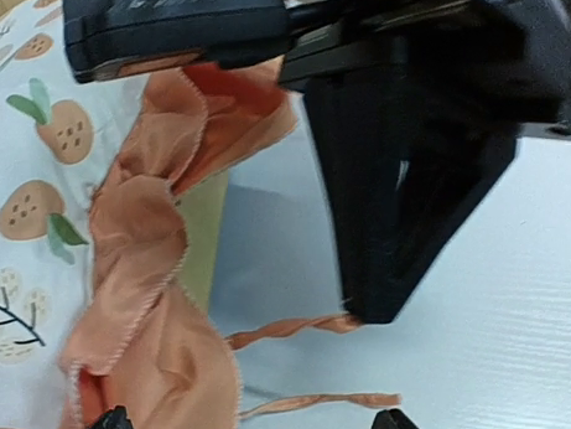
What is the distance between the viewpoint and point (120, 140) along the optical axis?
0.727ft

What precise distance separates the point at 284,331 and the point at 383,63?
0.195 metres

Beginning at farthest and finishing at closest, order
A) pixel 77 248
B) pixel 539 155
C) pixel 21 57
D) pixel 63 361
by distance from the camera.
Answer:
pixel 539 155 → pixel 21 57 → pixel 77 248 → pixel 63 361

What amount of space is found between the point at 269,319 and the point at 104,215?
0.413 feet

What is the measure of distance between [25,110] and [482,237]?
0.290 meters

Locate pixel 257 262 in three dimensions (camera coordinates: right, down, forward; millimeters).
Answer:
(-20, 34, 299)

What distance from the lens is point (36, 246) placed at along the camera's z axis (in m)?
0.167

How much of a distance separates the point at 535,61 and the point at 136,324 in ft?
0.525

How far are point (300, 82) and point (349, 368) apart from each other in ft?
0.553

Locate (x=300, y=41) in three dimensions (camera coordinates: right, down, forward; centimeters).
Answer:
(0.6, -6.3, 14.7)

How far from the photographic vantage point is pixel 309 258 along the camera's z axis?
29.1 cm

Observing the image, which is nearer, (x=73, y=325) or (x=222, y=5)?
(x=222, y=5)

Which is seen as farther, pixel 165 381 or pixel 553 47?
pixel 165 381

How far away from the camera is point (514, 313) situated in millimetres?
230

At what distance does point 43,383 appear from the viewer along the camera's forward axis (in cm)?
14.2

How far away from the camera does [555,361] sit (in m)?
0.204

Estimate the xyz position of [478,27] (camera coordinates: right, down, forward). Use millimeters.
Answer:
(49, -46, 92)

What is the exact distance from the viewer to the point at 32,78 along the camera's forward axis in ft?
0.654

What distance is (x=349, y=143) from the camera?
0.122 meters

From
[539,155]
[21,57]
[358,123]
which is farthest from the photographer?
[539,155]

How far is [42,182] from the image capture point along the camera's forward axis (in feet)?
0.591

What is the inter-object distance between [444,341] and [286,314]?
101 millimetres

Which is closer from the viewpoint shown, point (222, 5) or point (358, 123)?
point (222, 5)
